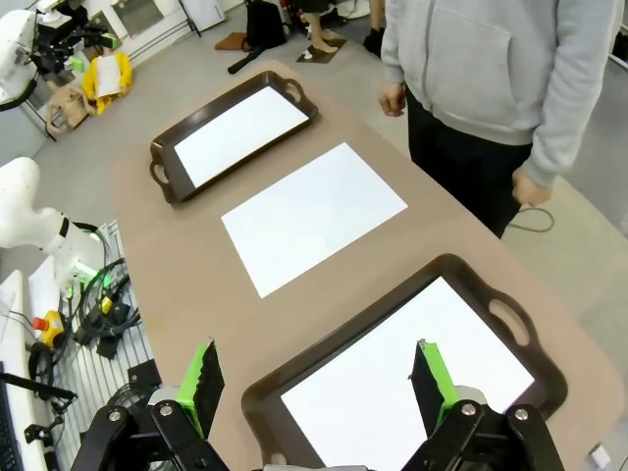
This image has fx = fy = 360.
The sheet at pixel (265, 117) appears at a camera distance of 80.9 centimeters.
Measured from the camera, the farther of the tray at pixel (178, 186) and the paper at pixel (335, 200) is the tray.
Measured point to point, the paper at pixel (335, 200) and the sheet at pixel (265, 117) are 32.1 centimeters apart.
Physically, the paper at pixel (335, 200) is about 29.5 centimeters in length.
